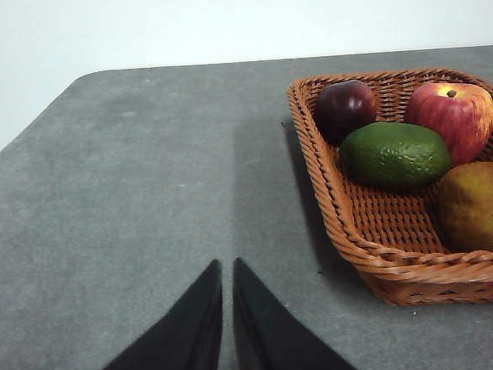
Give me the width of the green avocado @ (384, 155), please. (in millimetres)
Approximately 54 millimetres
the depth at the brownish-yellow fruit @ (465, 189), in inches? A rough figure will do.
Approximately 10 inches
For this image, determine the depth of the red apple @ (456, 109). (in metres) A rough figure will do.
Approximately 0.31 metres
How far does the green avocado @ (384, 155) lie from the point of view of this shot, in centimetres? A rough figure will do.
Approximately 30 centimetres
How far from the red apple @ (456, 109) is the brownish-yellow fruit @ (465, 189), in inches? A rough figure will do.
Approximately 4 inches
